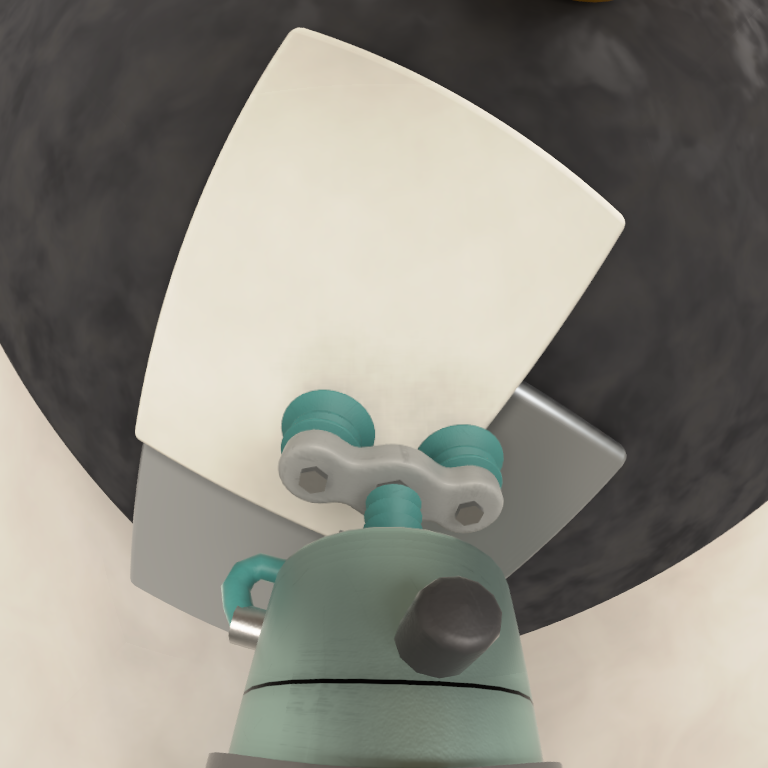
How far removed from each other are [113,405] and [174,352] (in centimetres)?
9.8

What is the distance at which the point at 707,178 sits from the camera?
0.134 metres

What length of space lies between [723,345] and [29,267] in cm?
45.3

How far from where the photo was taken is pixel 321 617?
0.049 metres

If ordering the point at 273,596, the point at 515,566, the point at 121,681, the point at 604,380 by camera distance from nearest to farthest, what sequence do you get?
the point at 273,596 → the point at 604,380 → the point at 515,566 → the point at 121,681

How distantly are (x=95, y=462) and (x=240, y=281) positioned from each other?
21.0 centimetres

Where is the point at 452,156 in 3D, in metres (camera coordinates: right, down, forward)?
(0.025, -0.084, 0.122)

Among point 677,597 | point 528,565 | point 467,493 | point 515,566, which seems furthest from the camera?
point 677,597

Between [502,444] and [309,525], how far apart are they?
0.370 feet

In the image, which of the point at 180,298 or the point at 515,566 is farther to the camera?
the point at 515,566

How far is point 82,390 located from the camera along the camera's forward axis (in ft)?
0.670

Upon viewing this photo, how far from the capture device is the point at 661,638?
3.223ft

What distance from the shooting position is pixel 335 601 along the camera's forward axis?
0.168 ft

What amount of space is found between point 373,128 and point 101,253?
16.4 centimetres

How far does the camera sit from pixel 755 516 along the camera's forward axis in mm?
1062

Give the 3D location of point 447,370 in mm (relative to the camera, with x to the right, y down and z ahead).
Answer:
(26, -6, 158)

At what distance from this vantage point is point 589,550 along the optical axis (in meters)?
0.246

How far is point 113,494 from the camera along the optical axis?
24.3cm

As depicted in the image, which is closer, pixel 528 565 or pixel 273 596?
pixel 273 596

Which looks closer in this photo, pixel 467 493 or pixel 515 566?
pixel 467 493

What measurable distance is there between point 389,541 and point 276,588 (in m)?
0.025

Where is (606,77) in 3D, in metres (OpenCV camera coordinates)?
(0.108, -0.149, 0.120)

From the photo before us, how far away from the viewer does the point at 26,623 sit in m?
0.379
